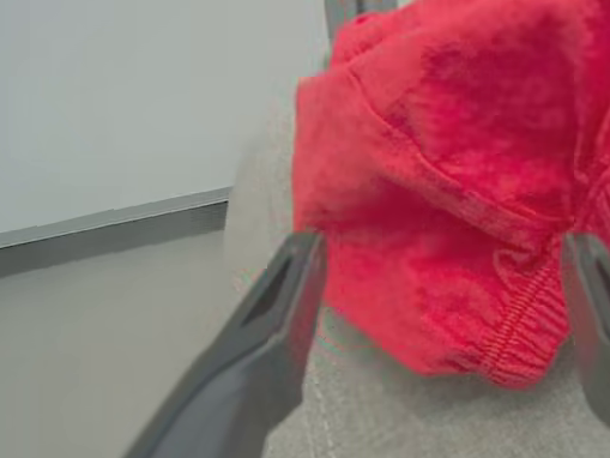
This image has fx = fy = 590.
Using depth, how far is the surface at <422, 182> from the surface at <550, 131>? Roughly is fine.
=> Approx. 4cm
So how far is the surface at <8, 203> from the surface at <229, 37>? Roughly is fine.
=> Approx. 30cm
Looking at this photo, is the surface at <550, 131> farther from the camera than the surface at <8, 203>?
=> No
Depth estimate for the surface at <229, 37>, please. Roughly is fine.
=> Approx. 61cm
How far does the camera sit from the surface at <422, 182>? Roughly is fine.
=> Approx. 16cm
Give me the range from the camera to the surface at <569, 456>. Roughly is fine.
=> Approx. 16cm
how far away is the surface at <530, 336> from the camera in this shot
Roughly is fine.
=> Approx. 16cm
